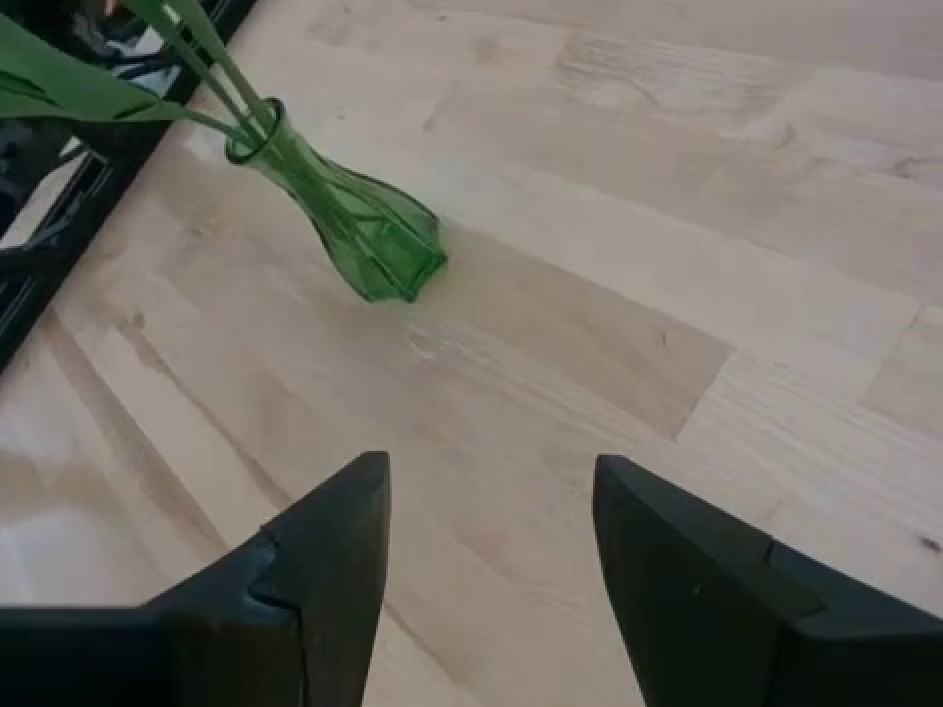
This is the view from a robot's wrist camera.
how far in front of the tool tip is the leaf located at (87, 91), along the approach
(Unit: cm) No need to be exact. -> 14 cm
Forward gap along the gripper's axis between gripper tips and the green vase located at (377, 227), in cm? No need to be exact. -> 25 cm
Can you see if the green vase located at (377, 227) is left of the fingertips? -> yes
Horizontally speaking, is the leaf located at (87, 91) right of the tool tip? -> no
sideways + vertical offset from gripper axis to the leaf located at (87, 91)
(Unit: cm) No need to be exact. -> 13 cm left, 7 cm up
